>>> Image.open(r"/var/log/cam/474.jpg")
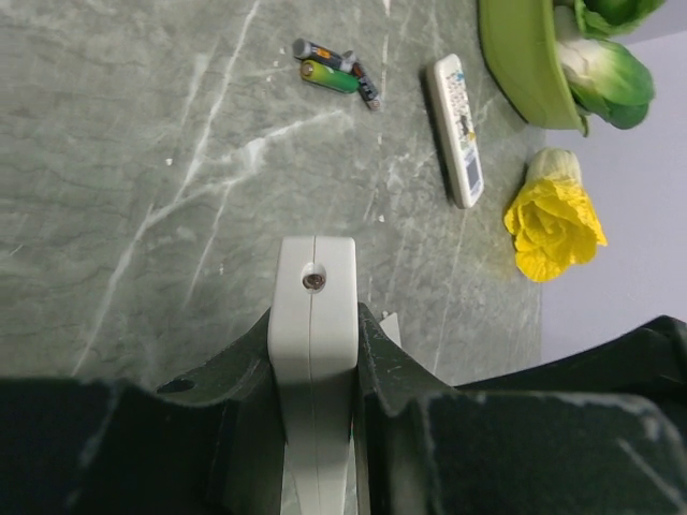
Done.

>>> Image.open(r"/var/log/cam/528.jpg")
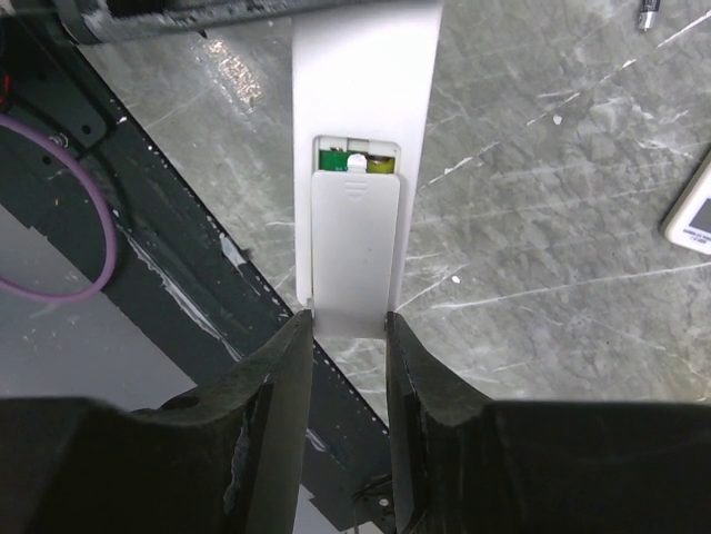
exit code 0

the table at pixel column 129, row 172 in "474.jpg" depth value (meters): 0.15
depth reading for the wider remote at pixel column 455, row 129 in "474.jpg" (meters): 0.36
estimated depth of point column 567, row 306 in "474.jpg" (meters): 0.78
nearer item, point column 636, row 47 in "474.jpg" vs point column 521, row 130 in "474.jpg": point column 521, row 130 in "474.jpg"
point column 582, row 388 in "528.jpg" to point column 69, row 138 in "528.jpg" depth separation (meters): 0.12
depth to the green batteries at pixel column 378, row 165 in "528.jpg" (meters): 0.12
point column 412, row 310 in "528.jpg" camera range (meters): 0.38
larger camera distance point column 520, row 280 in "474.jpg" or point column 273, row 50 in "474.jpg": point column 520, row 280 in "474.jpg"
